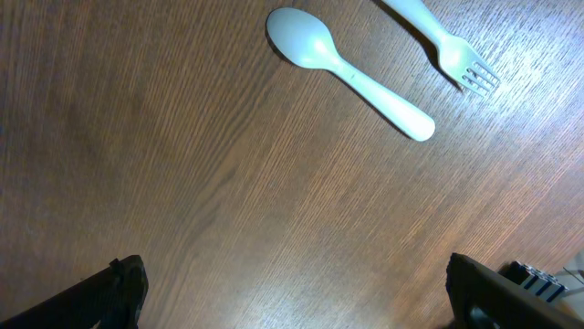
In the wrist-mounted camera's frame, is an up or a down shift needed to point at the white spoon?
up
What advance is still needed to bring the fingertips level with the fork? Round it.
17 cm
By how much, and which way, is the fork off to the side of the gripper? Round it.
right 13 cm
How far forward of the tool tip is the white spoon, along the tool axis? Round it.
16 cm
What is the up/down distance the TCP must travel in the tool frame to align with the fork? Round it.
up 5 cm
